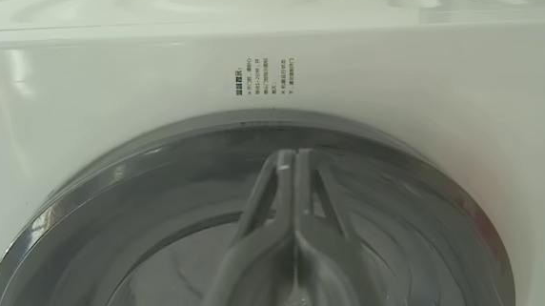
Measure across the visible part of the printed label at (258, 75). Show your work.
Actual size ≈ 4.9 cm
Edges: (234, 75), (295, 75)
Size in the image = 295 - 234 = 61 px
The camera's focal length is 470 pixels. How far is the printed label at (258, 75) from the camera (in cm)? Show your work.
Depth = focal length × actual size / size in the image = 470 × 4.9 / 61 = 37.8 cm
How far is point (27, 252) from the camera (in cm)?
37.7
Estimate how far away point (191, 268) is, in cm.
45.8
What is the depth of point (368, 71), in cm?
39.6
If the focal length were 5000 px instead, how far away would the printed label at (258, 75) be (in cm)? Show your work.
Depth = focal length × actual size / size in the image = 5000 × 4.9 / 61 = 401.6 cm
